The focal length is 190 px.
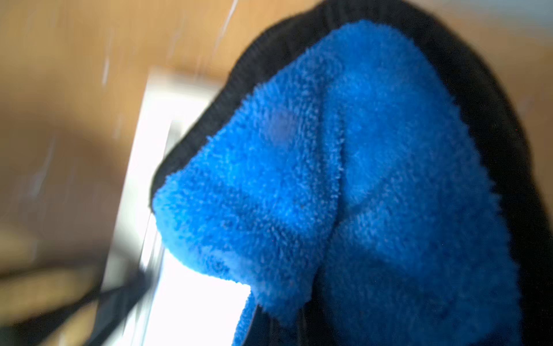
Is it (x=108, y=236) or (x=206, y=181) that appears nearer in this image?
(x=206, y=181)

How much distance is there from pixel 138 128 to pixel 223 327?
0.127 meters

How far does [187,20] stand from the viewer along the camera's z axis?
0.123 m

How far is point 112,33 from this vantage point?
133 millimetres

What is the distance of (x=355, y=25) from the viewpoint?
0.070 metres

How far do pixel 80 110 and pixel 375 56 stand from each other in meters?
0.186

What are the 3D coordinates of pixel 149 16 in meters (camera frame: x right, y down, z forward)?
(-0.084, -0.096, 0.129)

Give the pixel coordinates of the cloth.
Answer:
(329, 179)

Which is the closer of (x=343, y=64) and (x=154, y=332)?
(x=343, y=64)

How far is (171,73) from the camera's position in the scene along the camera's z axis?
124 mm

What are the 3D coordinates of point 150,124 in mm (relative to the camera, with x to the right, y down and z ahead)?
(-81, -29, 125)

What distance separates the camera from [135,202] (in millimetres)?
126

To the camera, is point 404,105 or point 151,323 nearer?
point 404,105

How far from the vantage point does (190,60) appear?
122 mm

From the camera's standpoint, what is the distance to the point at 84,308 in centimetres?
8.9

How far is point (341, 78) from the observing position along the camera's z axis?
6.9cm

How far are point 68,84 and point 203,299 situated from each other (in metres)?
0.169

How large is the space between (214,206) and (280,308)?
0.129ft
